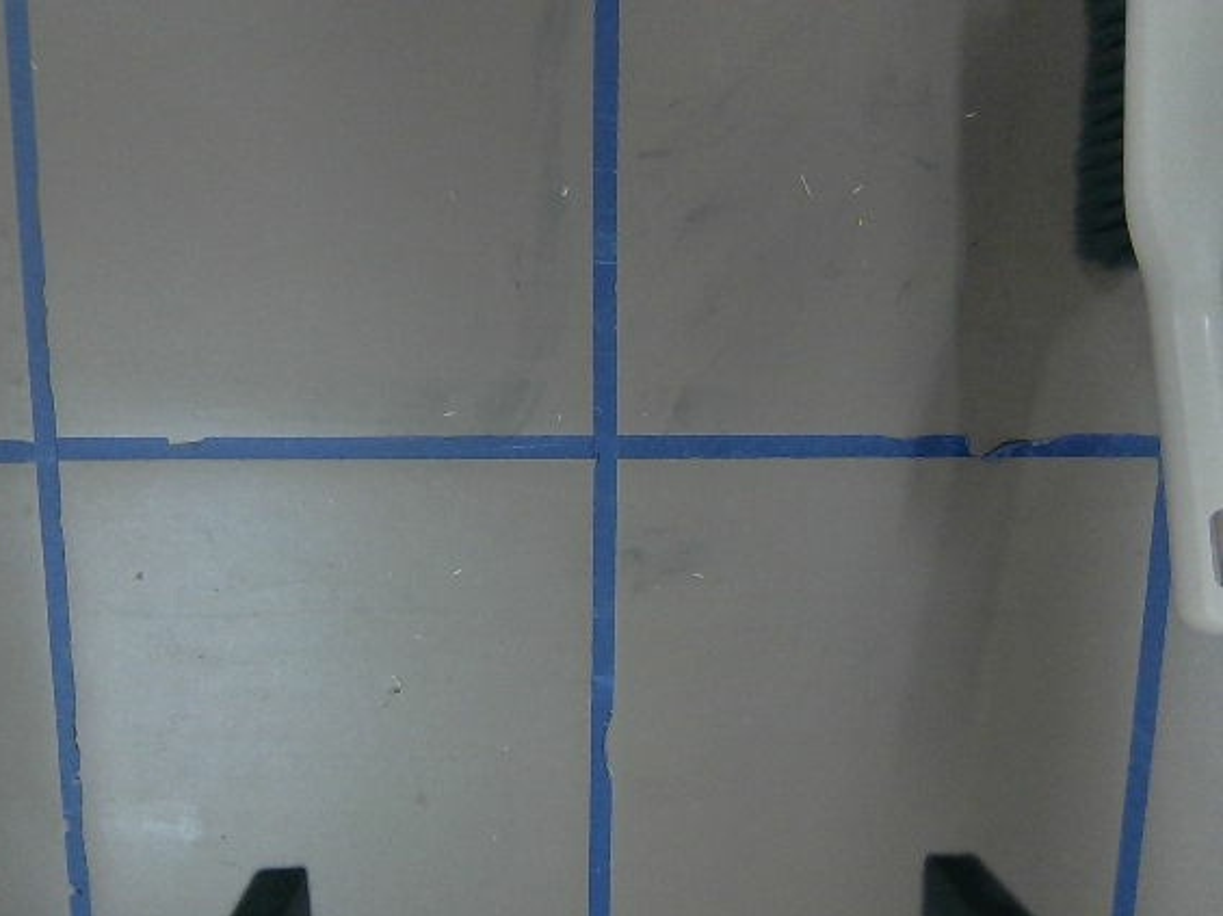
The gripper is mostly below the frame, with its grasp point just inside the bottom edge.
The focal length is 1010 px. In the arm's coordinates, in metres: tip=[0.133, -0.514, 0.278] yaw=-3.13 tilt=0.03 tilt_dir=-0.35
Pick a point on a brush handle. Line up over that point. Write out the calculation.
Brush handle: at (1172, 124)
Where the gripper would land: (588, 595)
Offset right in the picture ~ 0.206 m
Offset up in the picture ~ 0.173 m
Picture right, in the arm's axes = (cos(yaw), sin(yaw)) = (cos(-3.13), sin(-3.13)) = (-1.000, -0.012)
Picture up, in the arm's axes = (-sin(yaw), cos(yaw)) = (0.012, -1.000)
Move = offset right * picture right + offset up * picture up = 0.206 * (-1.000, -0.012) + 0.173 * (0.012, -1.000) = (-0.204, -0.175) m
Target = tip + move = (0.133, -0.514) + (-0.204, -0.175) = (-0.071, -0.689) m
Distance to move = sqrt((-0.204)**2 + (-0.175)**2) = 0.269 m
Lined up already (within 0.02 m)? 0.269 >= 0.02, so no
